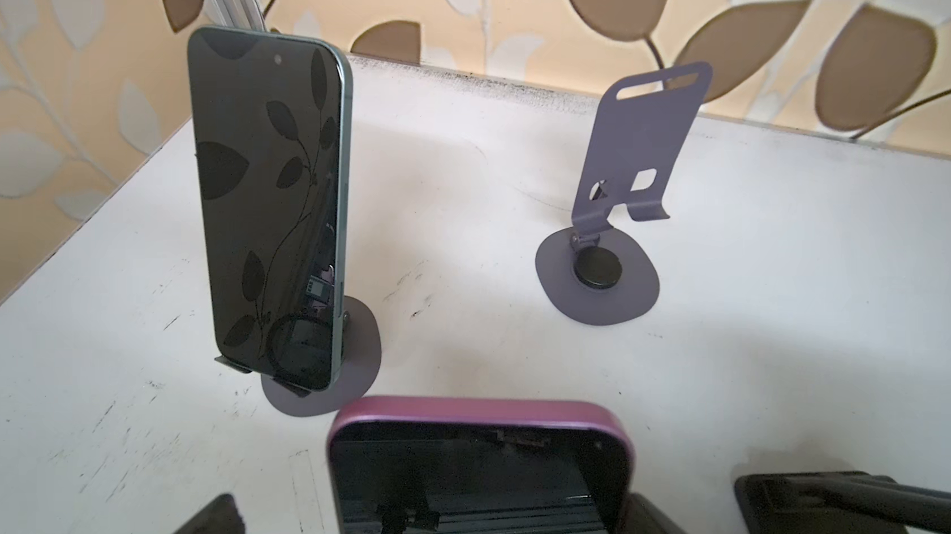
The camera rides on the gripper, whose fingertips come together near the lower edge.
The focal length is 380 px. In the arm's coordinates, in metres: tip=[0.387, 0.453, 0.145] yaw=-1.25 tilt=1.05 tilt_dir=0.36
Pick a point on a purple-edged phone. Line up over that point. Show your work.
Purple-edged phone: pixel (482, 490)
Spot straight below the gripper: (426, 514)
Offset right in the picture ≈ 0.014 m
Offset up in the picture ≈ 0.004 m
Picture right, in the arm's axes = (cos(yaw), sin(yaw)) = (cos(-1.25), sin(-1.25)) = (0.315, -0.949)
Picture up, in the arm's axes = (-sin(yaw), cos(yaw)) = (0.949, 0.315)
Move = offset right × picture right + offset up × picture up = 0.014 × (0.315, -0.949) + 0.004 × (0.949, 0.315) = (0.008, -0.012) m
Target = tip + move = (0.387, 0.453) + (0.008, -0.012) = (0.395, 0.441) m
Distance to move = √(0.008² + (-0.012)²) = 0.014 m
Lined up to begin with (within 0.02 m)? 0.014 < 0.02, so yes
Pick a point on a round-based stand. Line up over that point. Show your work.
Round-based stand: pixel (595, 306)
Spot straight below the gripper: (426, 514)
Offset right in the picture ≈ 0.110 m
Offset up in the picture ≈ 0.131 m
Picture right, in the arm's axes = (cos(yaw), sin(yaw)) = (cos(-1.25), sin(-1.25)) = (0.315, -0.949)
Picture up, in the arm's axes = (-sin(yaw), cos(yaw)) = (0.949, 0.315)
Move = offset right × picture right + offset up × picture up = 0.110 × (0.315, -0.949) + 0.131 × (0.949, 0.315) = (0.159, -0.063) m
Target = tip + move = (0.387, 0.453) + (0.159, -0.063) = (0.546, 0.390) m
Distance to move = √(0.159² + (-0.063)²) = 0.171 m
Lined up to begin with (within 0.02 m)? 0.171 ≥ 0.02, so no
